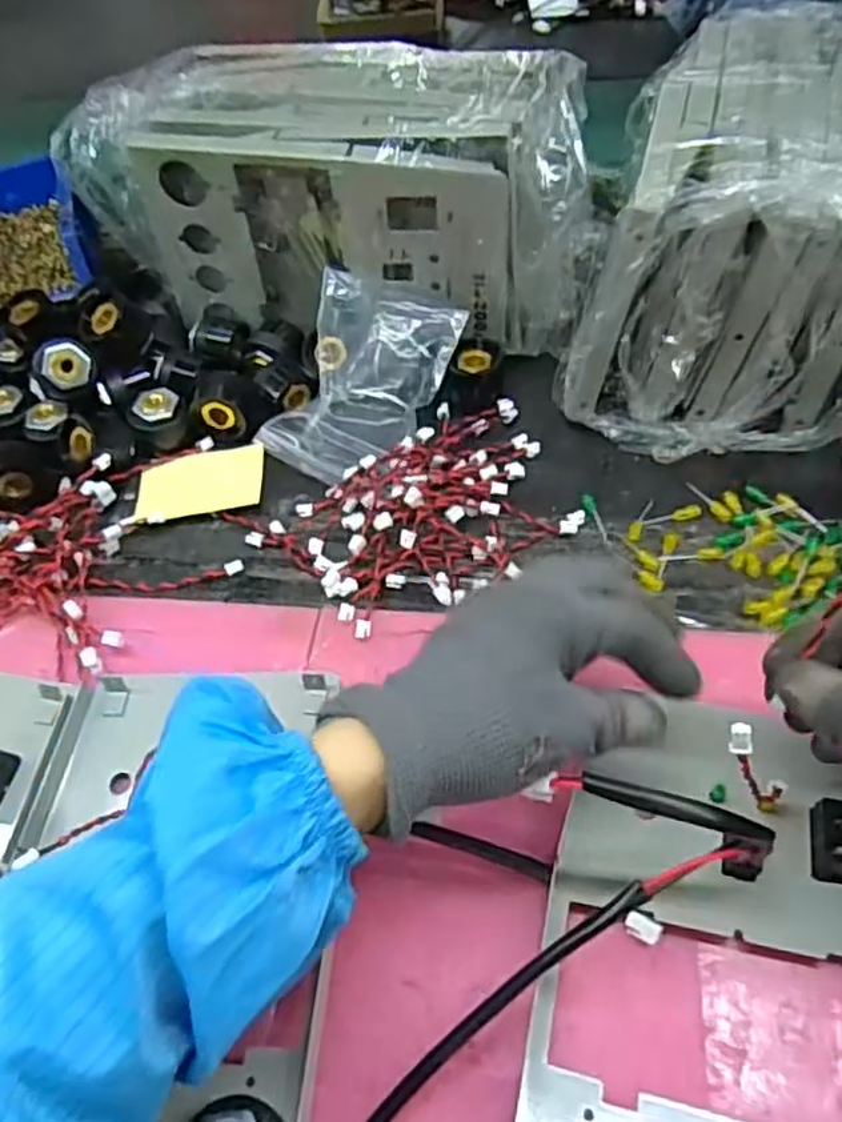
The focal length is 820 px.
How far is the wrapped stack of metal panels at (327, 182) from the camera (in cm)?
56.2
